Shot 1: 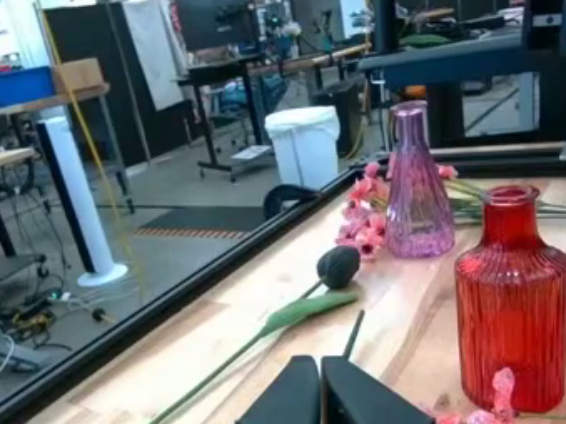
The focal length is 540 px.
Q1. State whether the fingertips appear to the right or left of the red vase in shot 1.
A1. left

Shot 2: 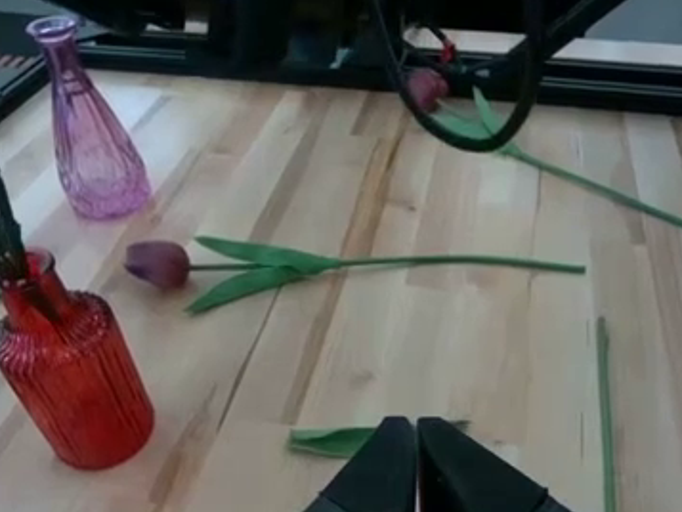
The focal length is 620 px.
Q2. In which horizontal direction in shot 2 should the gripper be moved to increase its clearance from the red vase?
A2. right

